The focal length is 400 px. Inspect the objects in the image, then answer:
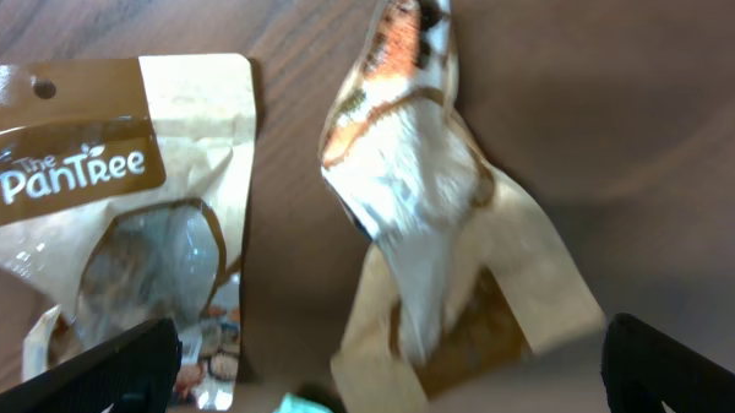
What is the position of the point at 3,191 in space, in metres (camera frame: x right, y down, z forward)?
(-0.149, -0.006, 0.160)

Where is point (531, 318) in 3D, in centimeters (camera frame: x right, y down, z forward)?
(9.8, 6.7, 23.8)

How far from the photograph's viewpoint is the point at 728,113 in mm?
209

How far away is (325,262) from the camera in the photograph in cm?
24.3

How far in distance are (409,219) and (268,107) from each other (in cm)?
9.2

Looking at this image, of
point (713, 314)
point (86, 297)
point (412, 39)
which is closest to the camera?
point (412, 39)

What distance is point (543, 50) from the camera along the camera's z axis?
18.9 centimetres

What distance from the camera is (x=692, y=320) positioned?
0.285 m

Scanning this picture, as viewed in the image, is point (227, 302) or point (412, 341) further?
point (227, 302)

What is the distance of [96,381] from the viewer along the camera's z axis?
2.53 inches

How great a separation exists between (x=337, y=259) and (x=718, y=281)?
0.847 feet

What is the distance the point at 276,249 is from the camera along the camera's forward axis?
0.236 m

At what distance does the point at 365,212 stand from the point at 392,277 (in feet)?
0.108

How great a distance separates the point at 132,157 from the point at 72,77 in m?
0.038

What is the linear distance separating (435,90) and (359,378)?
0.163m

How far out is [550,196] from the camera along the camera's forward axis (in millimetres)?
228

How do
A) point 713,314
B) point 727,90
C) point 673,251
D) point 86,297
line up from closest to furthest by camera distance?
point 86,297
point 727,90
point 673,251
point 713,314

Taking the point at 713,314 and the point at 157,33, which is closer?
the point at 157,33

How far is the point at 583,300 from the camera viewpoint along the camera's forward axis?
231mm

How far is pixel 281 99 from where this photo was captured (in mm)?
194

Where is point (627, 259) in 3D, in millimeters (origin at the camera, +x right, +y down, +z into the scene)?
(168, 34, 255)

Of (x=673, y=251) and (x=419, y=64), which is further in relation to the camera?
(x=673, y=251)

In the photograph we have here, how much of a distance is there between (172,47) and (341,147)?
0.099 m
